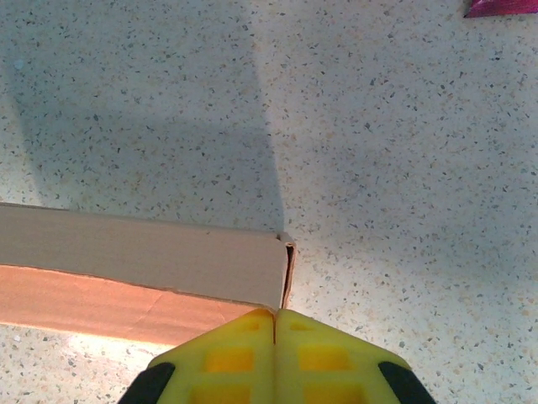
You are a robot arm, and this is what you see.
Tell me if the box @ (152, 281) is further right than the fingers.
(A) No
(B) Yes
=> (A) No
